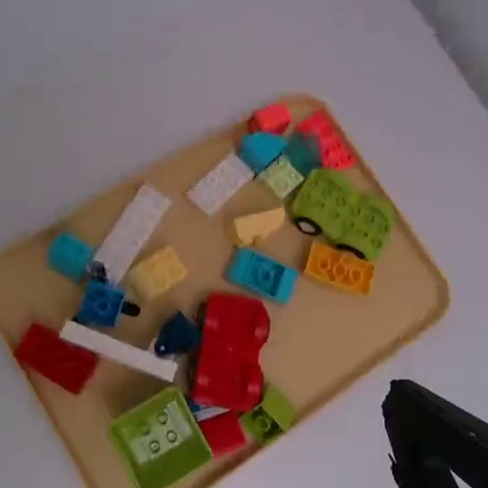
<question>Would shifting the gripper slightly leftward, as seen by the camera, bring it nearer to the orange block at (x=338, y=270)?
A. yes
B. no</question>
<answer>B</answer>
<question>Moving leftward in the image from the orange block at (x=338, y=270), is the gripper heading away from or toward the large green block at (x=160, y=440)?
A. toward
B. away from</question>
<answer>A</answer>
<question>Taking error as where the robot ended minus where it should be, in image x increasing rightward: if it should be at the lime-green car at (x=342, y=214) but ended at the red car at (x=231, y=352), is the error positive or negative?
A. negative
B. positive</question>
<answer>A</answer>
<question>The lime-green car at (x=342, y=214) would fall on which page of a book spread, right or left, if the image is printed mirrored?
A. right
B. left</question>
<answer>B</answer>
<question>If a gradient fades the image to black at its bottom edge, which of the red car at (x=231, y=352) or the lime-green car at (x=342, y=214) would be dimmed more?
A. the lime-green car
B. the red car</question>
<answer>B</answer>
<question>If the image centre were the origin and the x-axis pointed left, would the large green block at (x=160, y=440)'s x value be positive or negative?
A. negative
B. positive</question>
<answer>B</answer>
